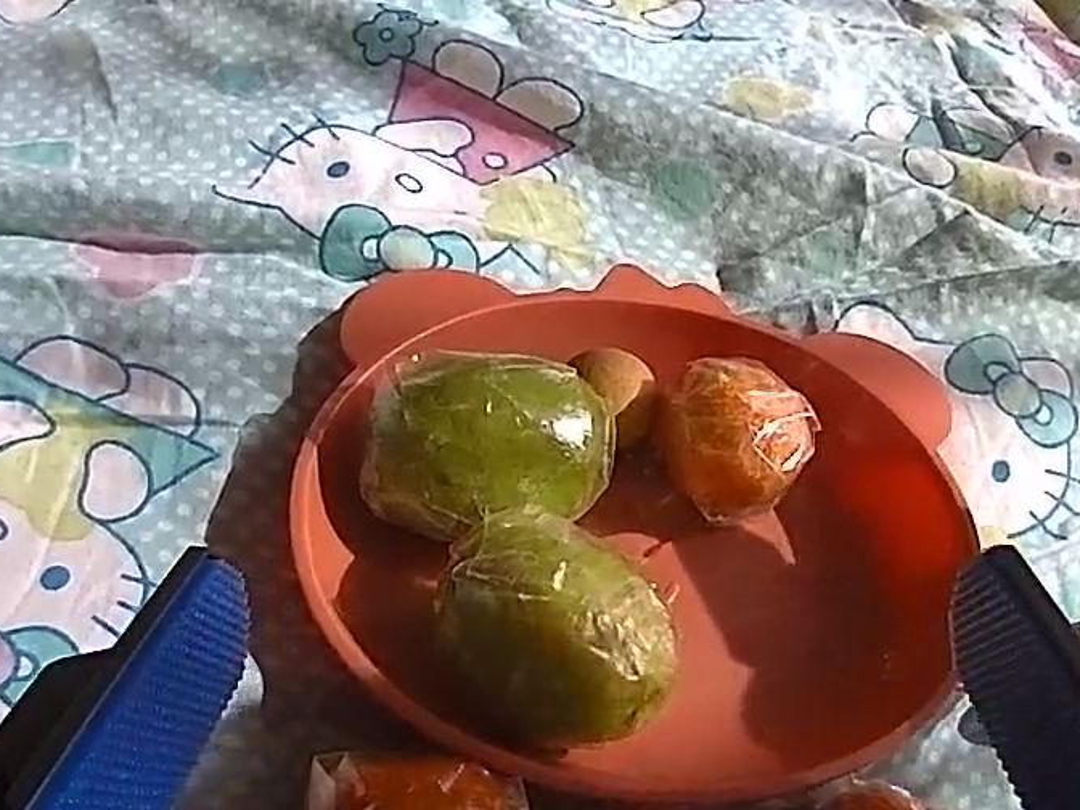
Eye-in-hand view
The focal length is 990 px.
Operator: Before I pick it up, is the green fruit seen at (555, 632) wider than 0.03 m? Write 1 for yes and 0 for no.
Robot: 1
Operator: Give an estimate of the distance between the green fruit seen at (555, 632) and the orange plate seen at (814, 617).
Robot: About 0.081 m
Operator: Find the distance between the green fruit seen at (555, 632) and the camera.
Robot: About 0.175 m
